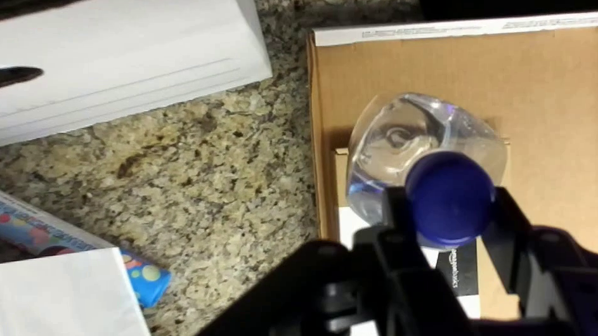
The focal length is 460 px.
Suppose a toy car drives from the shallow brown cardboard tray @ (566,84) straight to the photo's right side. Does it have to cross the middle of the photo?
No
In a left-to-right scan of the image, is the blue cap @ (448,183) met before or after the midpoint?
After
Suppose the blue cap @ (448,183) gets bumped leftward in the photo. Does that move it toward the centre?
Yes
